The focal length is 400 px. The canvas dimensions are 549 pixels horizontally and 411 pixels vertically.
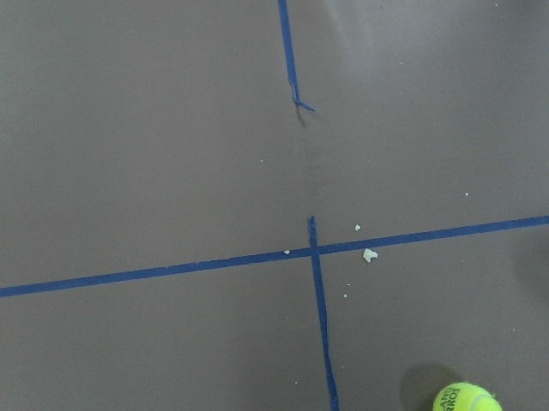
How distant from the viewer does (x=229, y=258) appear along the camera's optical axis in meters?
0.45

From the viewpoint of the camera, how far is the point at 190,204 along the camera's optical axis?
1.493ft

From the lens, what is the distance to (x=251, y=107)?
46.8cm

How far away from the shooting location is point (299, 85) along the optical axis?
0.47m

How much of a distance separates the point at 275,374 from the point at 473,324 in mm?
233

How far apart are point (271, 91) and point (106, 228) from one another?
247mm

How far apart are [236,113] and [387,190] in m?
0.20

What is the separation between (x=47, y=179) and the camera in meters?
0.45

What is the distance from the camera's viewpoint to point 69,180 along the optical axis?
1.483 ft

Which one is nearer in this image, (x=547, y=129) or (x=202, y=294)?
(x=202, y=294)

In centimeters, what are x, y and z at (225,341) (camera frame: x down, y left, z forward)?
(14.9, 5.5, 44.3)

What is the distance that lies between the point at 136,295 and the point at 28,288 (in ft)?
0.39

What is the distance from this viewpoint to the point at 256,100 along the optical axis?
0.47 meters

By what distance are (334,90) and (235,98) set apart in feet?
0.39

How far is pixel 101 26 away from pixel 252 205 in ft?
0.91

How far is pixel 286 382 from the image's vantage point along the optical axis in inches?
17.36

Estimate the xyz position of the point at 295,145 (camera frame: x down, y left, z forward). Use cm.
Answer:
(-7.3, -2.5, 46.6)

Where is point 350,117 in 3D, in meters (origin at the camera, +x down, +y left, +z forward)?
(-0.106, -0.090, 0.472)

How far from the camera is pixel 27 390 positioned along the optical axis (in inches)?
16.95

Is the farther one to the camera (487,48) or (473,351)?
(487,48)
